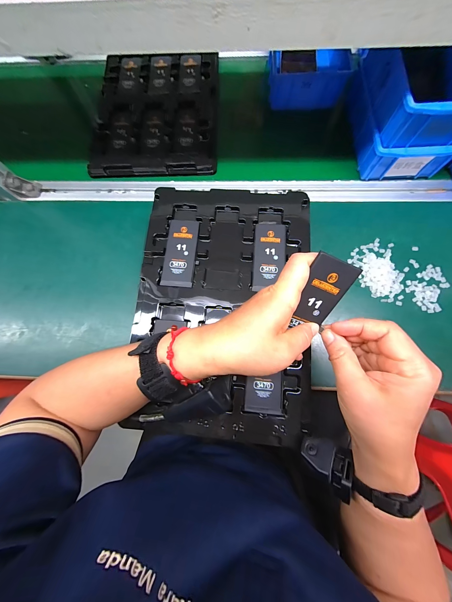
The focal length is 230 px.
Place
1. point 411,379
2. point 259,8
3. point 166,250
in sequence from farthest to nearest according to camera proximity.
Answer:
1. point 166,250
2. point 259,8
3. point 411,379

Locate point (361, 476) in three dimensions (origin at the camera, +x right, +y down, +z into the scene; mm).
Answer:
(125, 162, 209)

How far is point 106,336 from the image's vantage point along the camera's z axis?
1.131ft

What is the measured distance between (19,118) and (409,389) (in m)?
0.704

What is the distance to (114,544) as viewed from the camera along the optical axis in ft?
0.505

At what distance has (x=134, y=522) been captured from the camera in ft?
0.556

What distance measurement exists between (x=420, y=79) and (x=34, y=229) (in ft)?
2.283

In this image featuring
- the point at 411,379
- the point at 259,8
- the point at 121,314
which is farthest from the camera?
the point at 121,314

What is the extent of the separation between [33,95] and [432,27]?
64.6cm

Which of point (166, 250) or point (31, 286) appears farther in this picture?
point (31, 286)

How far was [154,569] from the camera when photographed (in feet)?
0.493

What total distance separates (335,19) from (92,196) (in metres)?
0.400

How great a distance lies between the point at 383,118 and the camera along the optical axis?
32.8 centimetres

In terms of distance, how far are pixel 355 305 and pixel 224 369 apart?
0.841 ft

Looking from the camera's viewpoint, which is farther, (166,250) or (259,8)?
(166,250)

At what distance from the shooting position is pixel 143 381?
0.200m

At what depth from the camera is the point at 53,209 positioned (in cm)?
40.2

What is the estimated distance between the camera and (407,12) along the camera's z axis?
0.666 ft

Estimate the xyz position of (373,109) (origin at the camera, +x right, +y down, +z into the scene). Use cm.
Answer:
(22.6, -29.3, 34.8)

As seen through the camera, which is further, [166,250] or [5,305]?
[5,305]

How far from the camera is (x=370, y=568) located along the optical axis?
0.748 feet

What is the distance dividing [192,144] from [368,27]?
27.8 centimetres

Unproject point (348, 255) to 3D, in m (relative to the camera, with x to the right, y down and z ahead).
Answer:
(0.191, -0.070, 0.356)
